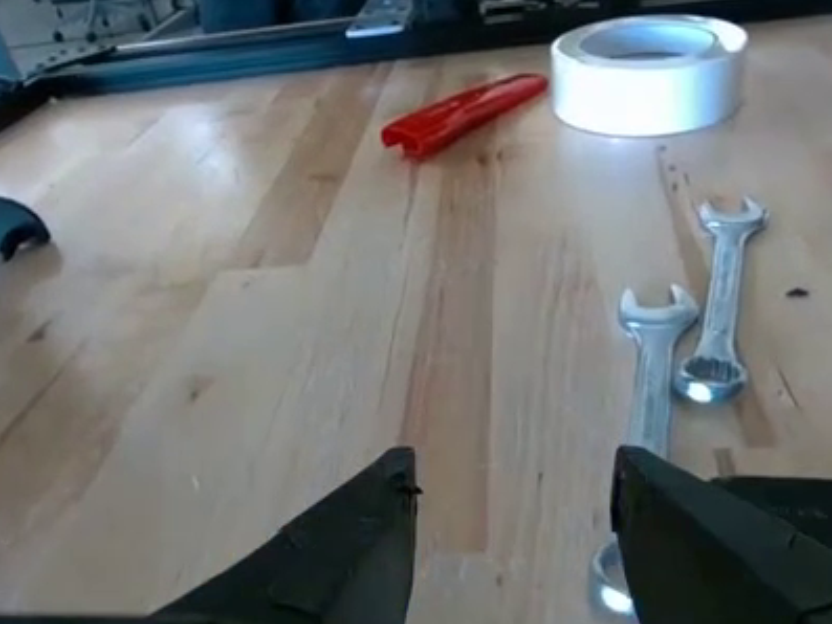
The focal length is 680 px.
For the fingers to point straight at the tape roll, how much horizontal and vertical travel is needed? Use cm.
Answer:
8.9 centimeters to the right and 7.9 centimeters up
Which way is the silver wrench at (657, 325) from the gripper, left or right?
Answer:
Right
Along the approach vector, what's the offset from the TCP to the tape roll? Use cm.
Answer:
Around 30.1 centimeters
